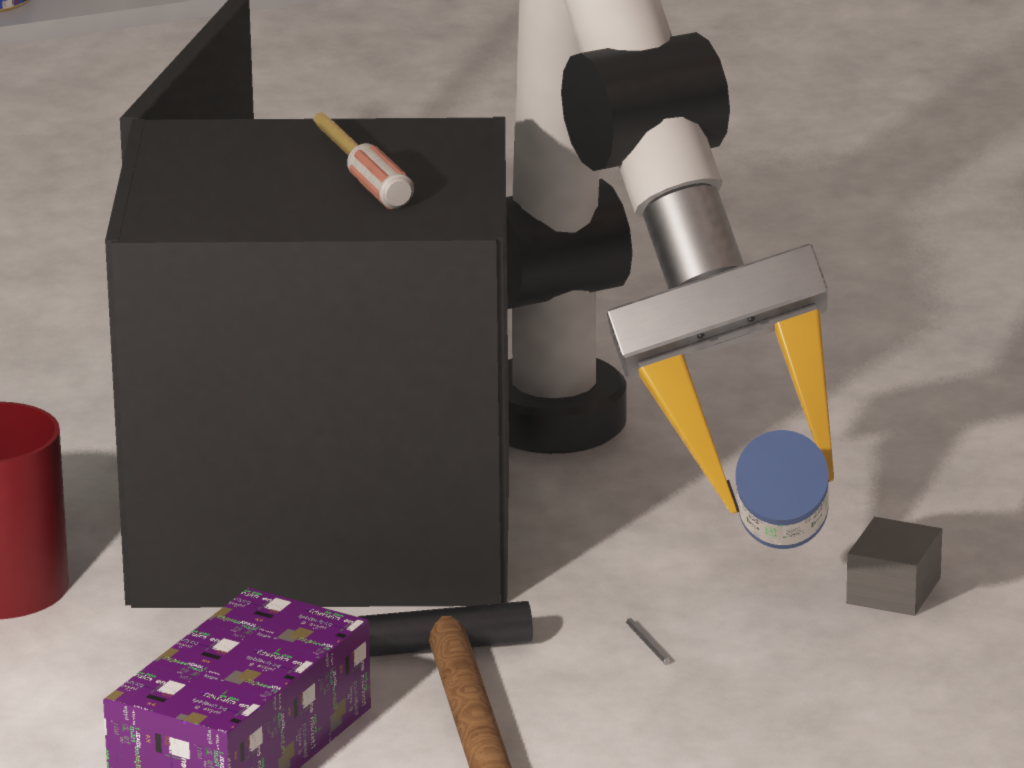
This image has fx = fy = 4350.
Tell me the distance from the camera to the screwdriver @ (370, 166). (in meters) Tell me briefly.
2.79 m or so.

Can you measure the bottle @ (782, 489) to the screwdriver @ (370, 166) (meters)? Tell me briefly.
About 0.34 m apart.

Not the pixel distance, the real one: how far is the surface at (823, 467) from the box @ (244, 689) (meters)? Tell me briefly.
About 0.39 m.

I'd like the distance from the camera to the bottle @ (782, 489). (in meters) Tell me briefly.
2.71 m.

